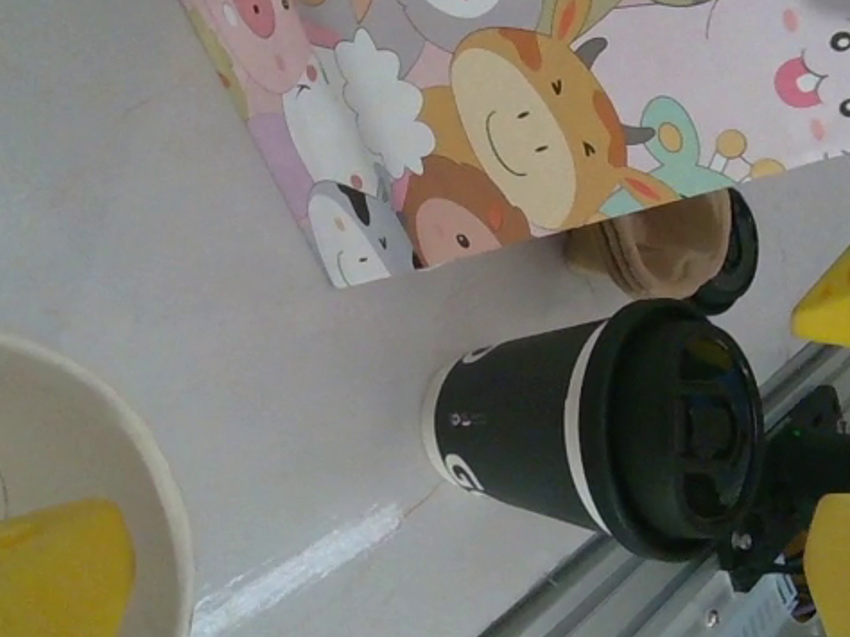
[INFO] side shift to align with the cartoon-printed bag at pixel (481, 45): Right: 0.4 cm.
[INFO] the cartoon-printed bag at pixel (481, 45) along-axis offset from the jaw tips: 11.4 cm.
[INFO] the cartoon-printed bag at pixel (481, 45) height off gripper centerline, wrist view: Up: 4.6 cm.
